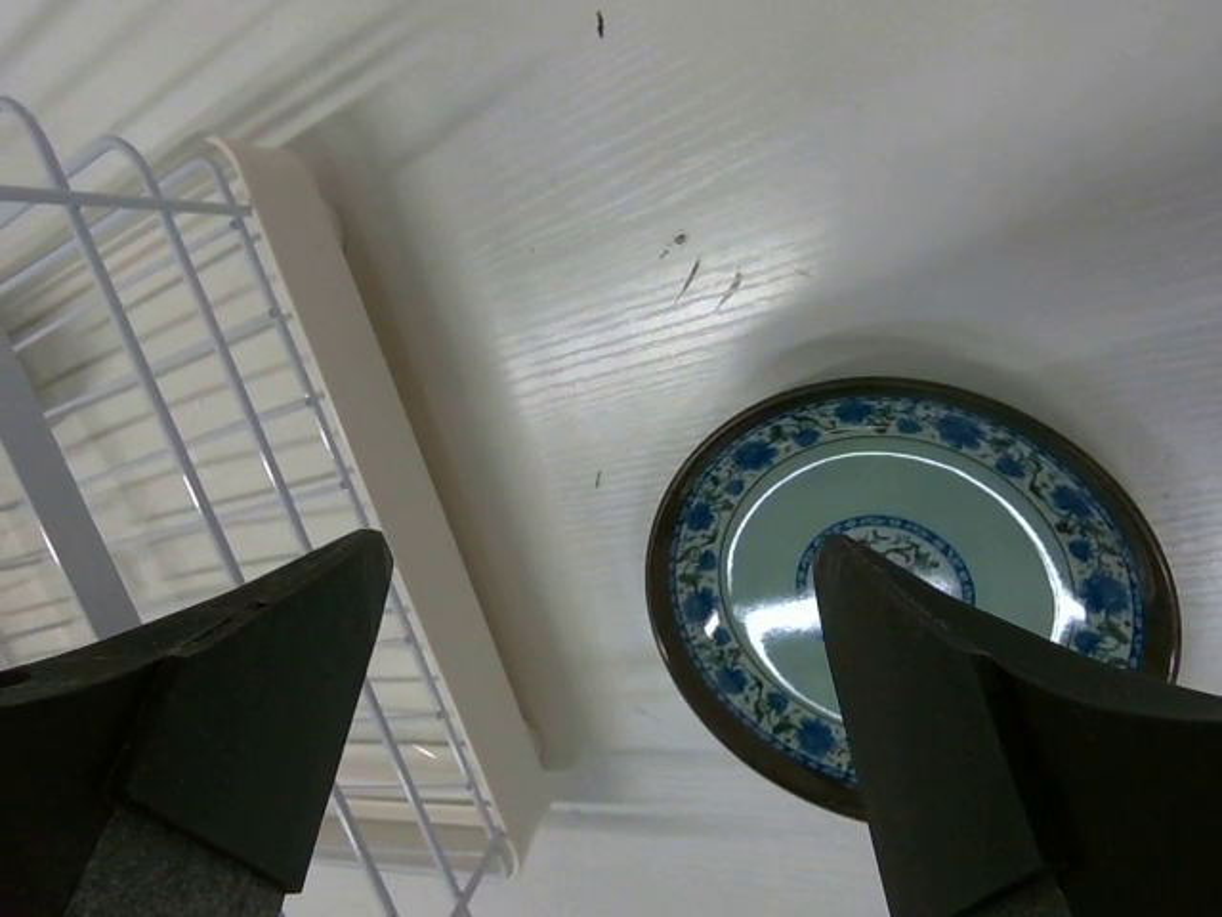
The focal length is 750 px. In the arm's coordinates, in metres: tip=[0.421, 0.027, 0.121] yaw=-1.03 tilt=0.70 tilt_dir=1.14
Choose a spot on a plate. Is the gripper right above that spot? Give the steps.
Plate: at (957, 486)
Where the gripper would land: (737, 434)
Gap right in the picture: about 0.062 m
Gap up in the picture: about -0.011 m
Picture right, in the arm's axes = (cos(yaw), sin(yaw)) = (cos(-1.03), sin(-1.03)) = (0.515, -0.857)
Picture up, in the arm's axes = (-sin(yaw), cos(yaw)) = (0.857, 0.515)
Move = gap right * picture right + gap up * picture up = 0.062 * (0.515, -0.857) + (-0.011) * (0.857, 0.515) = (0.023, -0.059) m
Goal = tip + move = (0.421, 0.027) + (0.023, -0.059) = (0.444, -0.032) m
Distance to move = sqrt(0.023^2 + (-0.059)^2) = 0.063 m
Lined up (within 0.02 m)? 0.063 >= 0.02, so no
